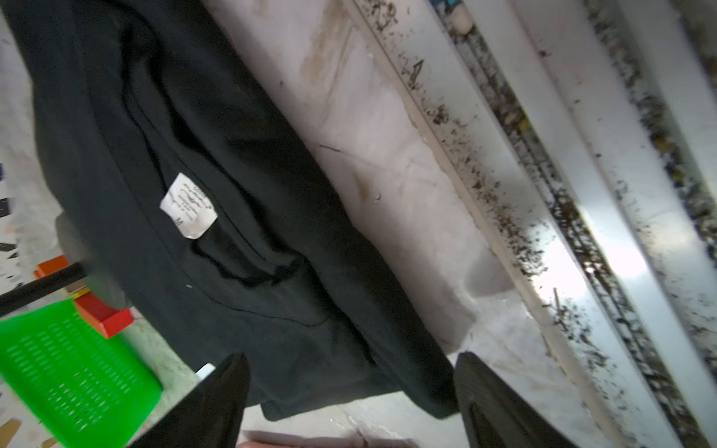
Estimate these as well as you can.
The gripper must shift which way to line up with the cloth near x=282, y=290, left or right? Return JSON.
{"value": "left"}
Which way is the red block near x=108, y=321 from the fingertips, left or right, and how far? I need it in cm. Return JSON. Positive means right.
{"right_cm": -29.0}
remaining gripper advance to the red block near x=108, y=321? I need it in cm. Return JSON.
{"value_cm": 15.1}
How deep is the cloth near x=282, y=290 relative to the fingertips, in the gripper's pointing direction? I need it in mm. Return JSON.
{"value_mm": 29}
